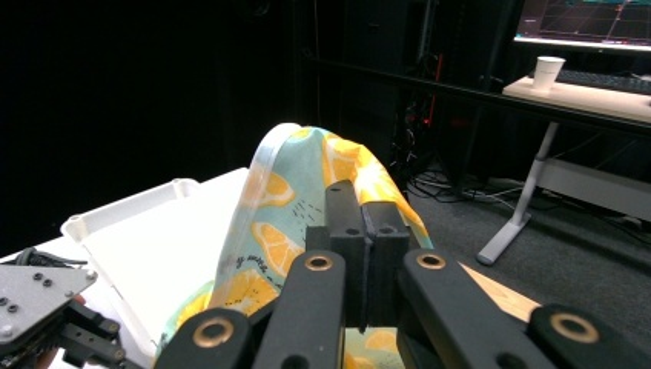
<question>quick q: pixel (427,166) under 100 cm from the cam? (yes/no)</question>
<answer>no</answer>
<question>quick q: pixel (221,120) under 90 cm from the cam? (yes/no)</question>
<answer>no</answer>
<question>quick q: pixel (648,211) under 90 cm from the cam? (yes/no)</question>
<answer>no</answer>
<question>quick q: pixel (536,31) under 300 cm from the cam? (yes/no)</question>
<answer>yes</answer>
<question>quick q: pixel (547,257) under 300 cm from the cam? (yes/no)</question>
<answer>yes</answer>
